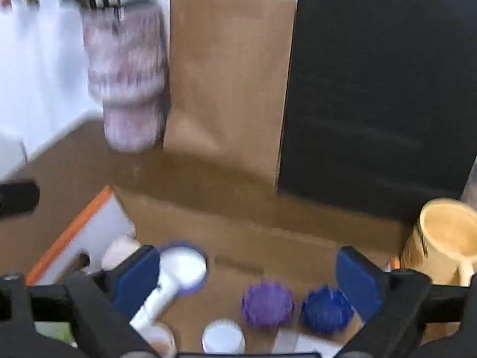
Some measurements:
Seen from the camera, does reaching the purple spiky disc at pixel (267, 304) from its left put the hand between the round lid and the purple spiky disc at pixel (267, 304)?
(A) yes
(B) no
A

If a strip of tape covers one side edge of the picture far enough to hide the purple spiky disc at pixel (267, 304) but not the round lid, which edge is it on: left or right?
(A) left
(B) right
B

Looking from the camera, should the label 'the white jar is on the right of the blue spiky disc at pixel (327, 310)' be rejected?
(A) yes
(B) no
A

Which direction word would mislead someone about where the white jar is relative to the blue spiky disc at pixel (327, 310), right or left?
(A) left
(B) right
B

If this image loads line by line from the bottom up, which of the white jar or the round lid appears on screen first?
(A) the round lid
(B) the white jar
B

